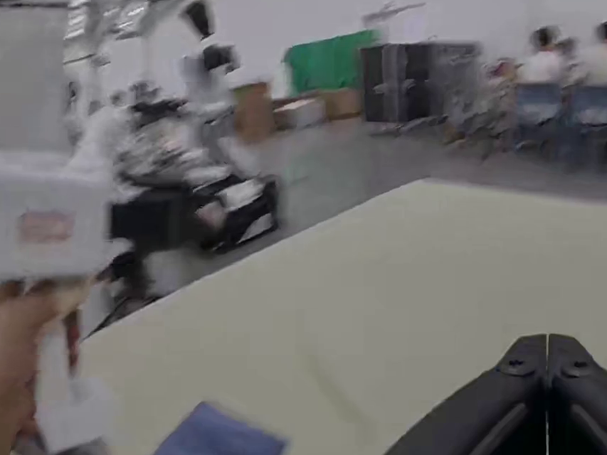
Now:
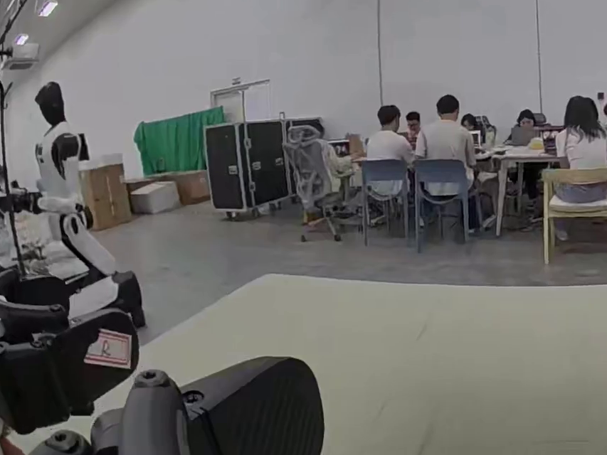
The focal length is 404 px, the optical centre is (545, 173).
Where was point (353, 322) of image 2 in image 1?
[510, 228]
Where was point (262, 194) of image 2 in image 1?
[413, 111]
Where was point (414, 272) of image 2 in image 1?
[561, 195]
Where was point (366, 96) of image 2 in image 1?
[521, 23]
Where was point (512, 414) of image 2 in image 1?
out of view
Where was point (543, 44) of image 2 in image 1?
out of view
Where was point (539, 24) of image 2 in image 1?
out of view
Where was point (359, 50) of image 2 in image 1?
out of view
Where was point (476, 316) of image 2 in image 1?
out of view
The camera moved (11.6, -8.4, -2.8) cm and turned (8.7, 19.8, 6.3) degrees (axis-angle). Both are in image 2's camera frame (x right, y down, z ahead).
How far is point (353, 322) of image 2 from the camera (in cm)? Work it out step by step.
Same point in image 1: (510, 228)
Lens distortion: too large to triangulate
Depth by eye ≈ 111.8 cm
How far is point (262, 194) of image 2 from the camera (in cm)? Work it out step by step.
Same point in image 1: (413, 111)
Lens distortion: too large to triangulate
Depth by eye ≈ 464.0 cm
